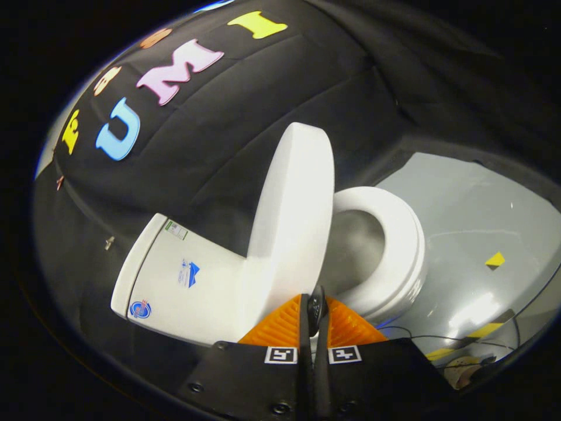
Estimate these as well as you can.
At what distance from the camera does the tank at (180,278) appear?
377 mm
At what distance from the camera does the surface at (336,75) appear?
589 mm
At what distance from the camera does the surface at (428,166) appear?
650 mm
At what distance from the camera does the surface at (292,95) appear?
642 mm
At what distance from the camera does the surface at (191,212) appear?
918 mm
